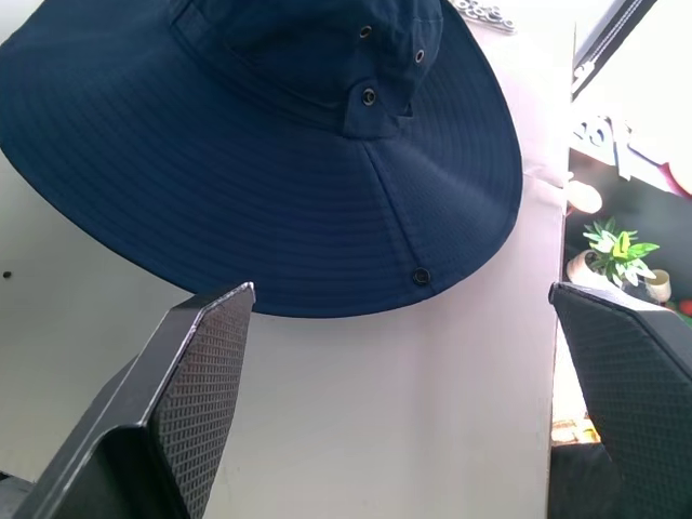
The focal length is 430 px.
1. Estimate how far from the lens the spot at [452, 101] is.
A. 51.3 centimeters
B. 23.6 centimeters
B. 23.6 centimeters
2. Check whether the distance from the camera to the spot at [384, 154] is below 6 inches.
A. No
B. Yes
A. No
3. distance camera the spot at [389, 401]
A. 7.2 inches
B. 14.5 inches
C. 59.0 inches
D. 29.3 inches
A. 7.2 inches
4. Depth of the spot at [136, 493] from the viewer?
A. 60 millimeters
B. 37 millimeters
A. 60 millimeters
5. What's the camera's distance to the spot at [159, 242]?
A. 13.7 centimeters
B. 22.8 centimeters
A. 13.7 centimeters
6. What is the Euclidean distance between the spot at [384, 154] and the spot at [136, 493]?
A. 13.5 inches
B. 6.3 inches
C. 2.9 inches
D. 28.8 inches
B. 6.3 inches
